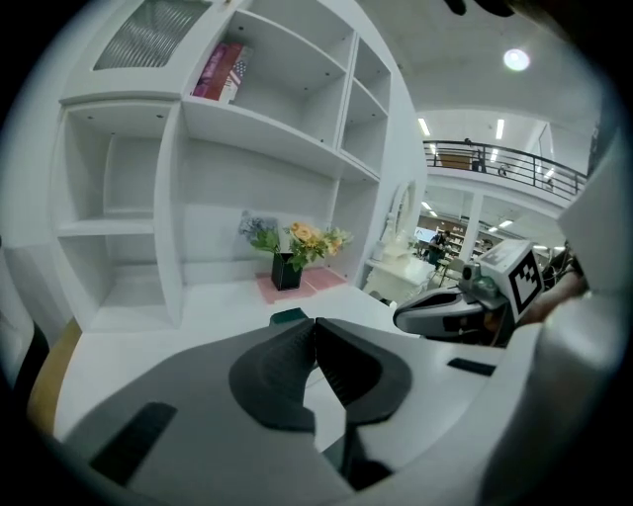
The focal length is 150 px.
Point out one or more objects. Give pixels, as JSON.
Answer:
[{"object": "red book", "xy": [222, 70]}]

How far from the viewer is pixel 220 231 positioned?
0.49 meters

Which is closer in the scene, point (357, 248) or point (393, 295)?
point (357, 248)

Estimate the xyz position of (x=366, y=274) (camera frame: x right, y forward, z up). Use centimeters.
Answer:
(44.5, 126.1, -22.0)

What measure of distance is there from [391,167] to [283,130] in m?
1.09

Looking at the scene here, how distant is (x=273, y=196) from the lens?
582 millimetres

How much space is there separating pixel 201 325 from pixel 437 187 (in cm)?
527.7

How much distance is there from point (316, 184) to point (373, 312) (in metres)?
0.62

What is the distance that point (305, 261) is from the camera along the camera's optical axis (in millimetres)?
465

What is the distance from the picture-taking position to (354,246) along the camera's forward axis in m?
0.71

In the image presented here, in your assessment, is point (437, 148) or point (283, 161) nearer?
point (283, 161)

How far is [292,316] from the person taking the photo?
13.05 inches

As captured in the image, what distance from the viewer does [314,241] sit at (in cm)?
43.2

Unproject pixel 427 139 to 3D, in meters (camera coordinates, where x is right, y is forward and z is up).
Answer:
(3.345, 3.225, 3.276)

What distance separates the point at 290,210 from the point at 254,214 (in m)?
0.16

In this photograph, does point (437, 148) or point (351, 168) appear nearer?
point (351, 168)

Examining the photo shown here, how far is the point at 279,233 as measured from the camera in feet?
2.12

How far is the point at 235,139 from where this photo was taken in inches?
14.46
